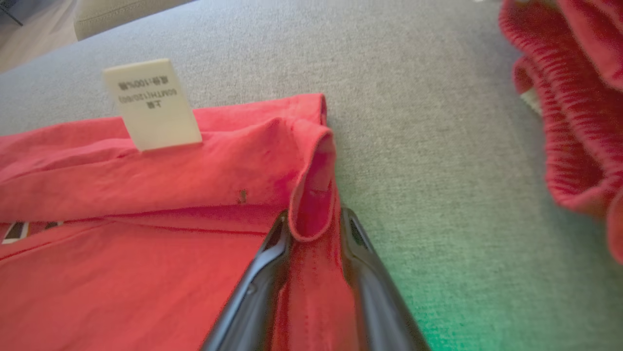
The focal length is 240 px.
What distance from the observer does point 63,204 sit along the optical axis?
0.351 ft

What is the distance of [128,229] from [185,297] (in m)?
0.045

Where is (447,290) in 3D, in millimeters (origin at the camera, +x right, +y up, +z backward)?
(49, -35, -87)

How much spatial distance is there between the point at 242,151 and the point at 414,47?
0.113 metres

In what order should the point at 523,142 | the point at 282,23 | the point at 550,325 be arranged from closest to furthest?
the point at 550,325, the point at 523,142, the point at 282,23

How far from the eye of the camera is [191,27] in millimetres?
198

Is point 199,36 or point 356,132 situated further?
point 199,36

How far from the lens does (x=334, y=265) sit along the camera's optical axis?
0.296ft

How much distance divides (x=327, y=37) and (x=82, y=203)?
0.160 metres

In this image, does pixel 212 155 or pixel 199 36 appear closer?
pixel 212 155

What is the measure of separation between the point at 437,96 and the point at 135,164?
14.3cm

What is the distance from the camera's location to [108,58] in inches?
8.20

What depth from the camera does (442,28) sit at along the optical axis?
0.131 m

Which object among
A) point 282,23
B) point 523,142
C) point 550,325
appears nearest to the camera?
point 550,325

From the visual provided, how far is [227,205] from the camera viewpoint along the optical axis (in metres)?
0.105

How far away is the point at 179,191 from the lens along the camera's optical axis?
98 millimetres

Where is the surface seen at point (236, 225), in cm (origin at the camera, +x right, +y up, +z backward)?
(-3.2, -1.3, -10.1)

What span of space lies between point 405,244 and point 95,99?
0.819 ft

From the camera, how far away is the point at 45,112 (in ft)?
0.658

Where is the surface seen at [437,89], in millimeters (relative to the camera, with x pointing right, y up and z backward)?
(62, 52, -117)

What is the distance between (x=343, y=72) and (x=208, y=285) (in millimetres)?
127

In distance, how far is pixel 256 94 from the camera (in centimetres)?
14.3

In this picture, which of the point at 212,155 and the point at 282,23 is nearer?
the point at 212,155
